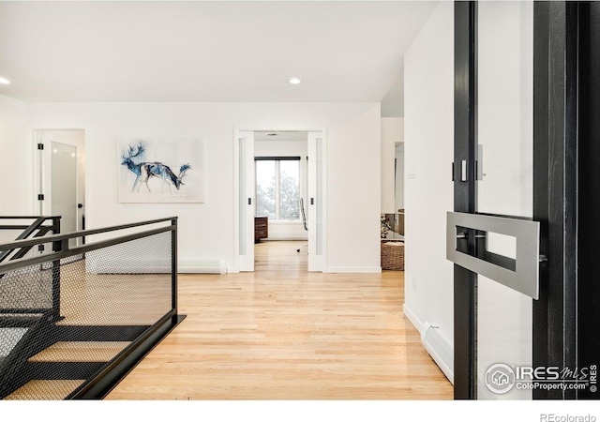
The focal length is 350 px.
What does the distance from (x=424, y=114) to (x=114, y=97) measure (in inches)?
160

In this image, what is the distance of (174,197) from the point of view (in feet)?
16.3

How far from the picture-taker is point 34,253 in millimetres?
3318

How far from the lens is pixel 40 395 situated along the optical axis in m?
1.51

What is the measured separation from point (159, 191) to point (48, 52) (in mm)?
2132

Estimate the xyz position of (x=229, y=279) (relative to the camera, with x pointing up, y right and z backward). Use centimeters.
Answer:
(-88, -91, -455)

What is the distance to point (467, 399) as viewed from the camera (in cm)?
101

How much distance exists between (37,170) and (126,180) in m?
1.27

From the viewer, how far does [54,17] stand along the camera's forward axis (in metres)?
2.56

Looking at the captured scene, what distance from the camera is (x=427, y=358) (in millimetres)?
2279

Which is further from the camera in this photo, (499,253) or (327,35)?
(327,35)

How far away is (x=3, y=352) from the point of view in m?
1.38

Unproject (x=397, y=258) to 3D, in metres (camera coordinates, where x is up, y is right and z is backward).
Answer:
(-0.68, 1.40, -5.07)

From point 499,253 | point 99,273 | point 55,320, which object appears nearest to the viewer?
point 499,253

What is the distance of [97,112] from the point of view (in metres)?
4.93

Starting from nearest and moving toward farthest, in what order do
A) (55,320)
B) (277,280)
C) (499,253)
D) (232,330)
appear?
(499,253) < (55,320) < (232,330) < (277,280)

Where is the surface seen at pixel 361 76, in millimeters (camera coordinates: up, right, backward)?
(1456, 665, -3836)

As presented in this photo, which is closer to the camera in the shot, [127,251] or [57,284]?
[57,284]

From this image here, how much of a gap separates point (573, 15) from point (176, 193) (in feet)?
15.9

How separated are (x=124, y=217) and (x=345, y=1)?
4.10 metres

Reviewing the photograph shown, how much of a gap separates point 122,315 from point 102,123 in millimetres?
3692

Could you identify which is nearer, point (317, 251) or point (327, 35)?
point (327, 35)

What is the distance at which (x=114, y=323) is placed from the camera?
2.13m
